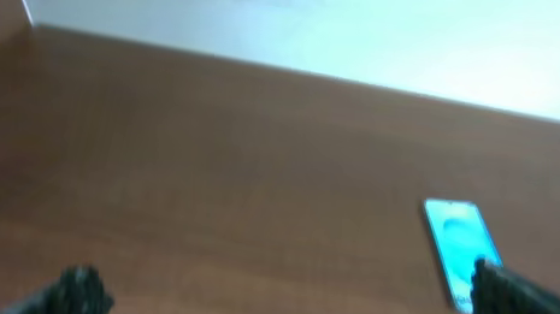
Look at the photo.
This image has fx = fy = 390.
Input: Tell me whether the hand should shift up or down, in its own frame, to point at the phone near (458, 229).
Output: Move down.
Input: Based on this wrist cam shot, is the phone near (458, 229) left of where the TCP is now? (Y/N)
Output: N.
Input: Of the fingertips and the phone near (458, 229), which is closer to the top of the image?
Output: The phone near (458, 229) is closer to the top edge than the fingertips.
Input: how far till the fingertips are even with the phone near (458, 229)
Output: 298 millimetres from the fingertips.
